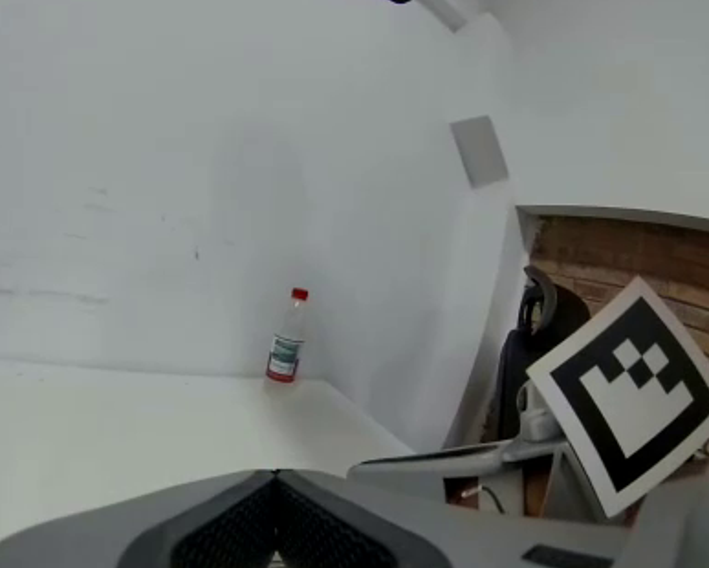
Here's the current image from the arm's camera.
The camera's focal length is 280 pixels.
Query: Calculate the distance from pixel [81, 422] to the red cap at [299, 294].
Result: 445 millimetres
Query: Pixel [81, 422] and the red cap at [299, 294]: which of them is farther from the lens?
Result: The red cap at [299, 294]
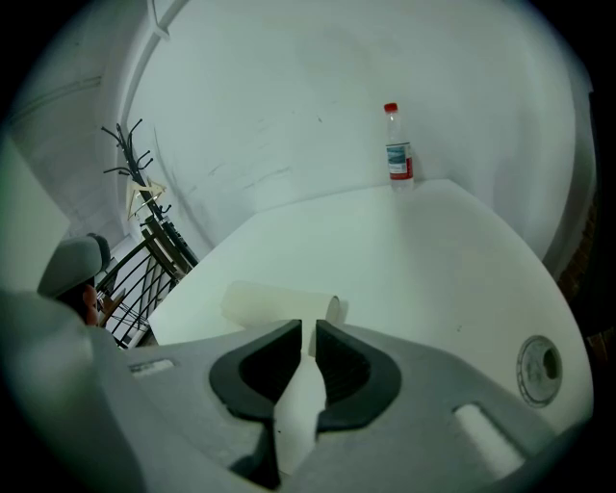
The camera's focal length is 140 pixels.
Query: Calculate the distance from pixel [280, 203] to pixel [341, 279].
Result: 520 millimetres
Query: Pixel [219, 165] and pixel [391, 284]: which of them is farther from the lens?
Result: Pixel [219, 165]
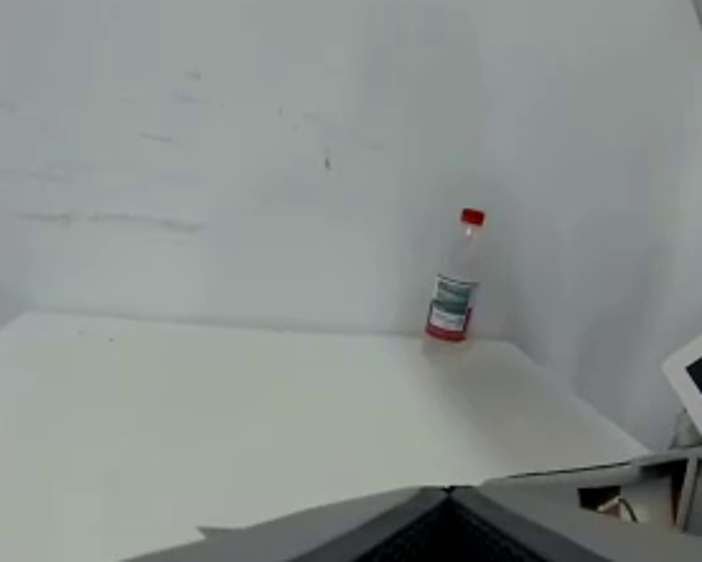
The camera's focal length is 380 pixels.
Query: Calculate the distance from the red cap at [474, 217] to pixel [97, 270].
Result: 560 millimetres
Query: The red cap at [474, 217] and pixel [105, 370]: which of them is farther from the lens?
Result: The red cap at [474, 217]
